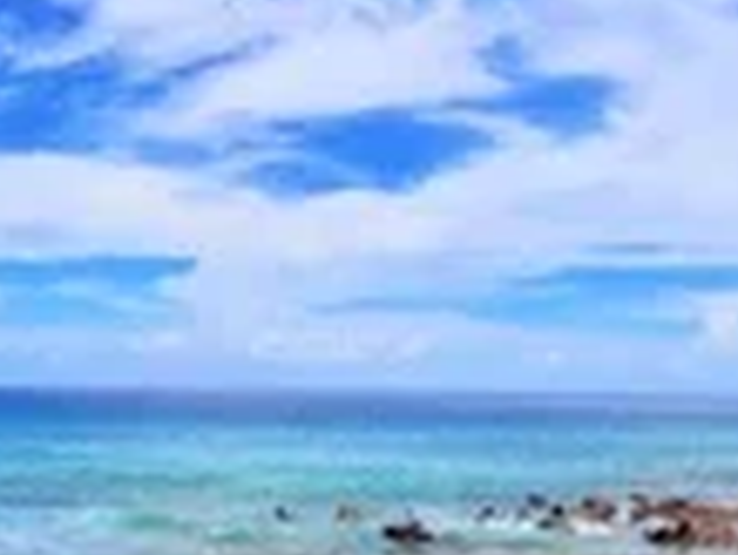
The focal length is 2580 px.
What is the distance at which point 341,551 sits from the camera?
3380cm

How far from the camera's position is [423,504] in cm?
4739

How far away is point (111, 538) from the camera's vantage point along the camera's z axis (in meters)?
35.7

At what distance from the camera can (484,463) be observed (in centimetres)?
7178

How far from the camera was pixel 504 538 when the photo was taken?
37397 mm

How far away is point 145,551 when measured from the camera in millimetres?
33099

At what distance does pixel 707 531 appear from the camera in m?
37.7
